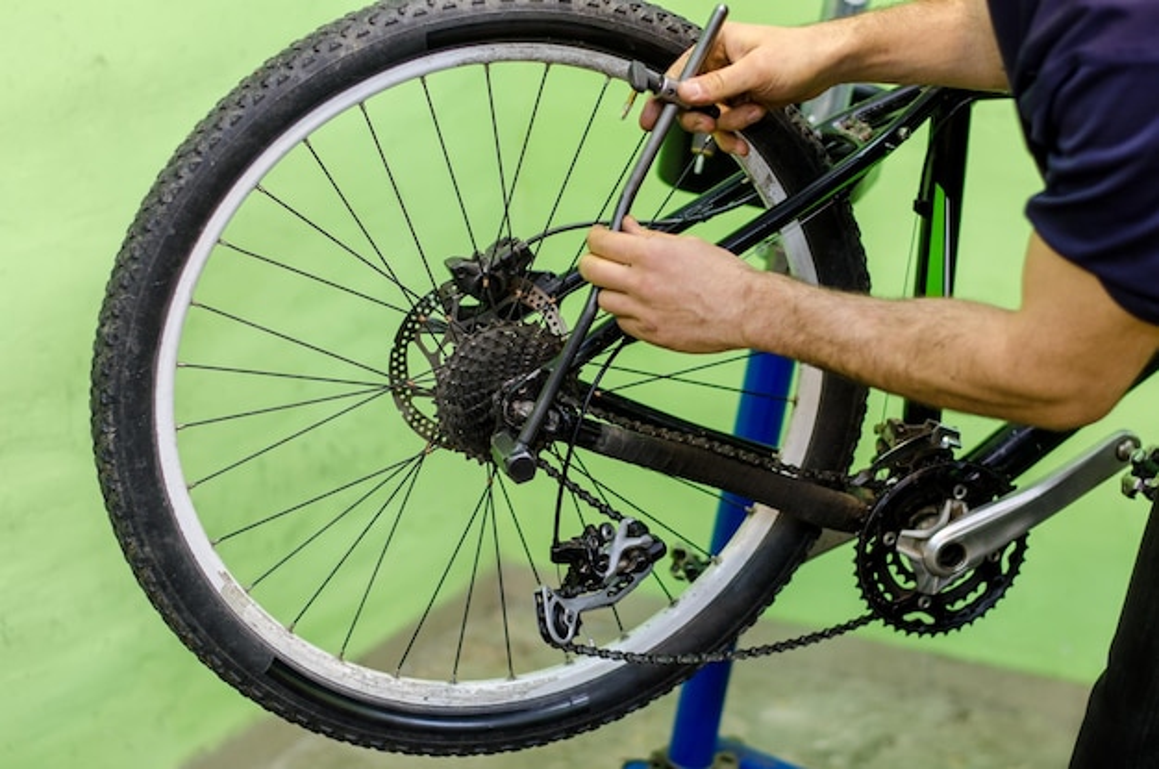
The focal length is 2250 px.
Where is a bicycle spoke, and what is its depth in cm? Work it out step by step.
Pixel: (284, 441)
Edge pixels: (189, 488), (384, 391)
Size in the image = √((384 − 189)² + (488 − 391)²) = 218 px
True size ≈ 19.0 cm
Depth = focal length × true size / size in the image = 2250 × 19.0 / 218 = 196.1 cm
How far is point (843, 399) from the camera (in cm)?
179.0
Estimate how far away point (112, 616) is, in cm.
194.7
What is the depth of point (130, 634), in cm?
197.1
